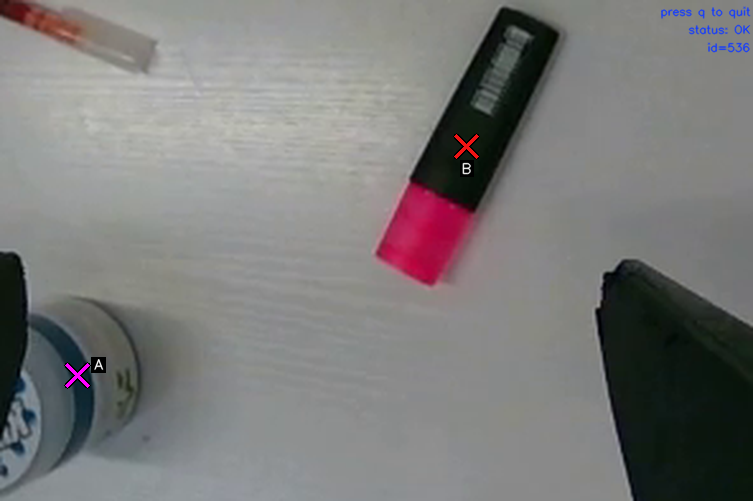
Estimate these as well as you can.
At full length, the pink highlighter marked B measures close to 0.104 m.
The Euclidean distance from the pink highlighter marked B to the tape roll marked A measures 0.169 m.
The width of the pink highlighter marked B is 0.027 m.
